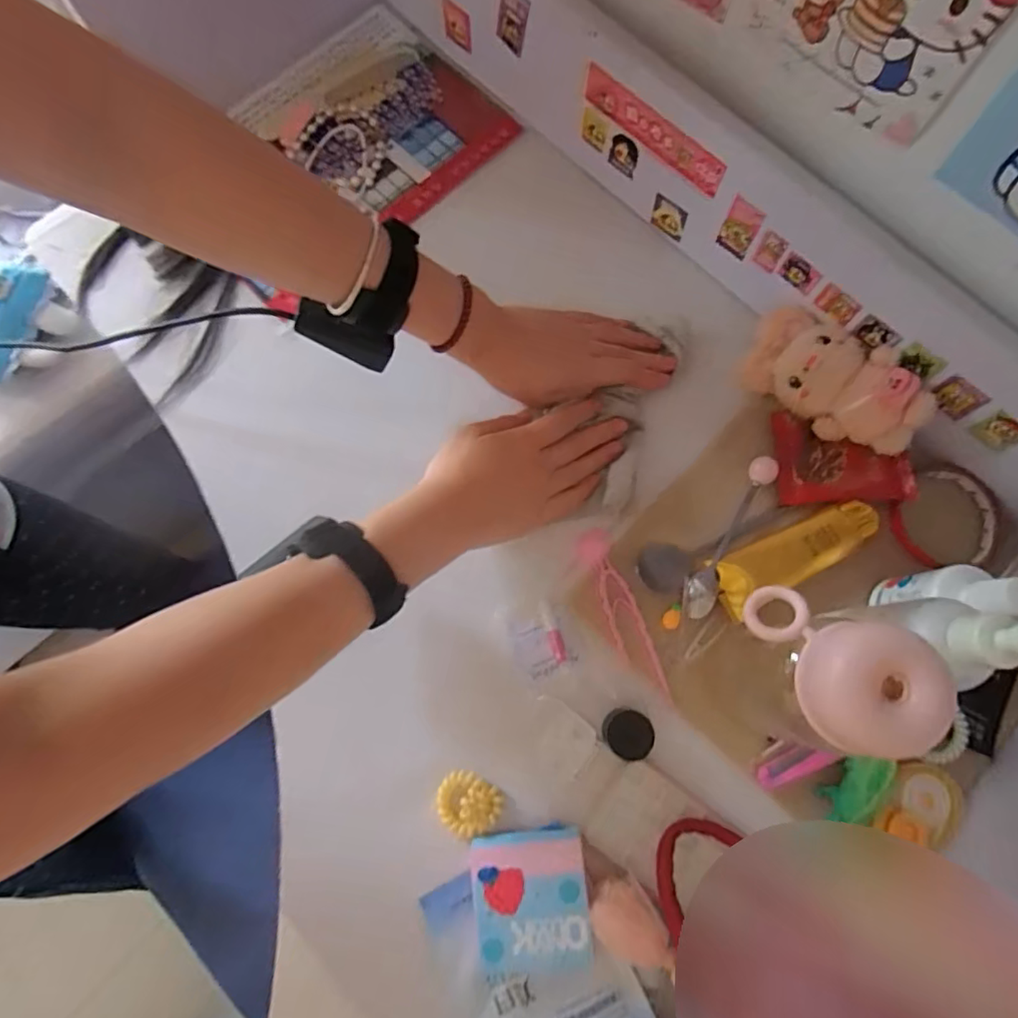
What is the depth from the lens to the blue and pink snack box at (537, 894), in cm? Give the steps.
Edge pixels: (519, 830), (537, 974)
True size parallel to the image plane ≈ 9.7 cm
Size in the image = sqrt((537 - 519)^2 + (974 - 830)^2) = 145 px
Focal length ≈ 570 px
Depth = focal length * true size / size in the image = 570 * 9.7 / 145 = 38.1 cm
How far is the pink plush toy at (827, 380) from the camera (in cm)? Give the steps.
Edge pixels: (756, 334), (928, 422)
True size parallel to the image plane ≈ 15.3 cm
Size in the image = sqrt((928 - 756)^2 + (422 - 334)^2) = 193 px
Depth = focal length * true size / size in the image = 570 * 15.3 / 193 = 45.2 cm
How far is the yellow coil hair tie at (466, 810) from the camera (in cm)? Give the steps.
Edge pixels: (434, 803), (505, 803)
True size parallel to the image plane ≈ 5.1 cm
Size in the image = 505 - 434 = 71 px
Depth = focal length * true size / size in the image = 570 * 5.1 / 71 = 40.9 cm
